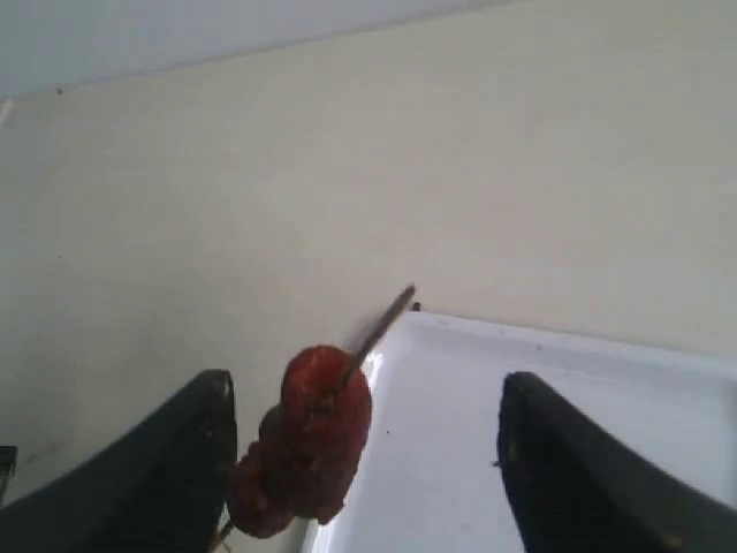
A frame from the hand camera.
[INFO] left or right from the gripper to the tray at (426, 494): Right
[INFO] depth to the tray: 10.6 in
[INFO] the tray vertical misalignment, end effector frame: 5.0 in down
